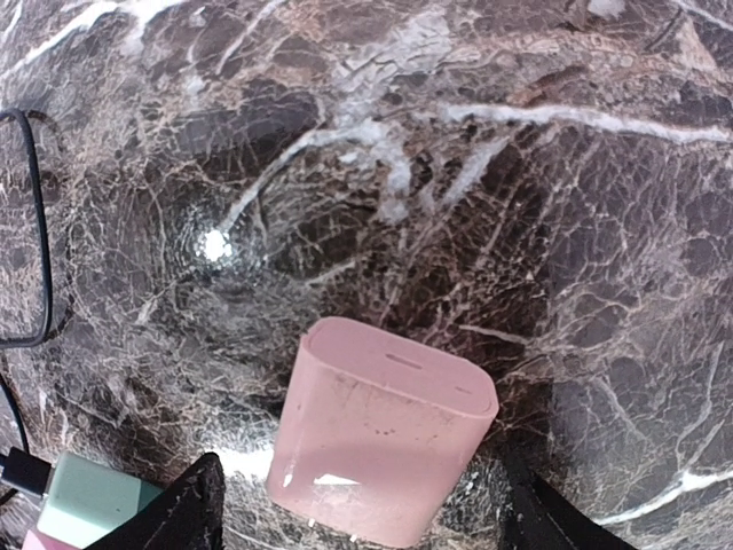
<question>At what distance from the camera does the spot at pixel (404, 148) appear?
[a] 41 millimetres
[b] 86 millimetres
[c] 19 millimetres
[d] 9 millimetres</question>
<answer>b</answer>
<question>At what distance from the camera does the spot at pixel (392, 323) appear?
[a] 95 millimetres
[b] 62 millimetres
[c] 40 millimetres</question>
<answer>a</answer>
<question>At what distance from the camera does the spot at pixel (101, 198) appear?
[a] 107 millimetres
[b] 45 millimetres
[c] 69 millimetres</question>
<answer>a</answer>
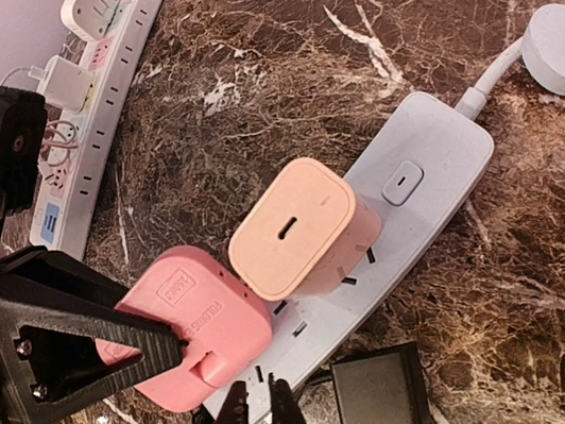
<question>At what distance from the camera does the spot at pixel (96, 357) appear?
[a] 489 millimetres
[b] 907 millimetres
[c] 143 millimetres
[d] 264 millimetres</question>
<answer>c</answer>
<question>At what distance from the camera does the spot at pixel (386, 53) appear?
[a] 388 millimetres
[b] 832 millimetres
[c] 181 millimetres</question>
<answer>c</answer>
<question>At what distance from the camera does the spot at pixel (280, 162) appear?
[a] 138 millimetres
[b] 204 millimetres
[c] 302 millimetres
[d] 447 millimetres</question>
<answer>b</answer>
